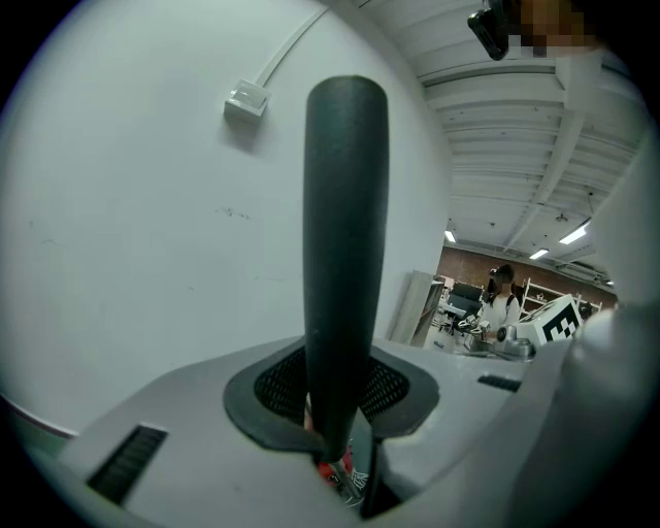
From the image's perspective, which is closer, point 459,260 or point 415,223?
point 415,223

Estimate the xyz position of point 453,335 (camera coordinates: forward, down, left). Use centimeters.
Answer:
(283.7, 168.7, -278.1)

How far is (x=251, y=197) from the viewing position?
33.7 cm

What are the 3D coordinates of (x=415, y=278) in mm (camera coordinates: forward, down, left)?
(950, 111, -549)

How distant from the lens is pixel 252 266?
37.4cm

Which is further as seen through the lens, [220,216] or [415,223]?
[415,223]

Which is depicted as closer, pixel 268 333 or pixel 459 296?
pixel 268 333

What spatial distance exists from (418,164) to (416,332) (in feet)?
4.330

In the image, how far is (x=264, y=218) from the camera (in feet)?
1.214

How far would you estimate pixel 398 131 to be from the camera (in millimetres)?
674

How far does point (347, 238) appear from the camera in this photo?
50 millimetres

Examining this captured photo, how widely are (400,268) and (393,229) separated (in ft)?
0.923

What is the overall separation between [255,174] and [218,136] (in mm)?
129

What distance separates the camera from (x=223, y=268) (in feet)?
1.075

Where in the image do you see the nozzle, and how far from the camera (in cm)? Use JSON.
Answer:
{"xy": [347, 228], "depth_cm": 4.9}

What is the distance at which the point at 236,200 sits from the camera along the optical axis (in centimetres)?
31.7

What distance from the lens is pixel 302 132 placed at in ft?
1.221

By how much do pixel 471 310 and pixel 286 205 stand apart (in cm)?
367.8
